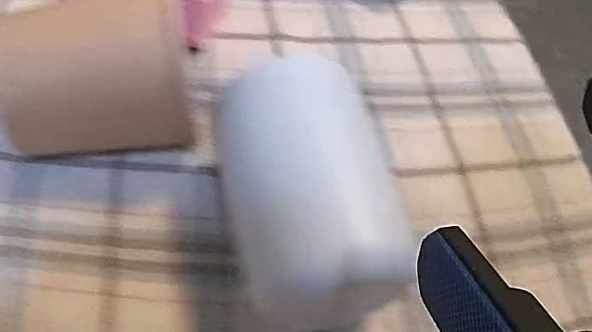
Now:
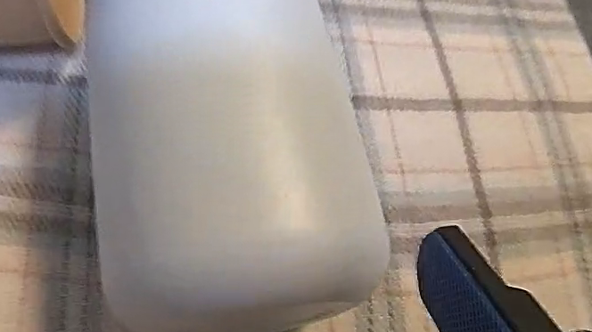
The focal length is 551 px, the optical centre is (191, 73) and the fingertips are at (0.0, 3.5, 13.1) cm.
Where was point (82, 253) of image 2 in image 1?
[220, 285]
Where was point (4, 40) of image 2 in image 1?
[146, 143]
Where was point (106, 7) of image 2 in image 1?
[234, 125]
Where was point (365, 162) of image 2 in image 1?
[402, 213]
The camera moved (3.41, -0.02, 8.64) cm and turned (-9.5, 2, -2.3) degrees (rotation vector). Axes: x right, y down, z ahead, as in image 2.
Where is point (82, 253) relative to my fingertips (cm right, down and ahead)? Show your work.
Match in image 1: (220, 285)
Lens distortion: small
Corrected for the turn = (220, 285) rotated by (9.5, -2, 2.3) degrees = (193, 186)
Parallax in x = 193 − 82 = 111 px
Pixels from centre = 193 − 191 = 2 px
Depth = (focal length × move right − pixels from centre × move ahead) ÷ parallax = (551 × 3.41 − 2 × 8.64) ÷ 111 = (1878.91 − 17.28) ÷ 111 = 1861.63 ÷ 111 = 16.8 cm
Right of the camera ≈ -3.5 cm
Down from the camera ≈ 5.8 cm
Offset = (right, down, depth) − fingertips = (-3.5, 5.8, 16.8) − (0.0, 3.5, 13.1) = (-3.5, 2.3, 3.7) cm
Between the fingers? no
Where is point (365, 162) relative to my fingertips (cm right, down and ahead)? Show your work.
Match in image 1: (402, 213)
Lens distortion: too large to triangulate
Depth by eye ≈ 12.3 cm
Right of the camera ≈ 4.1 cm
Down from the camera ≈ 2.1 cm
Offset = (right, down, depth) − fingertips = (4.1, 2.1, 12.3) − (0.0, 3.5, 13.1) = (4.1, -1.4, -0.8) cm
Between the fingers? maybe
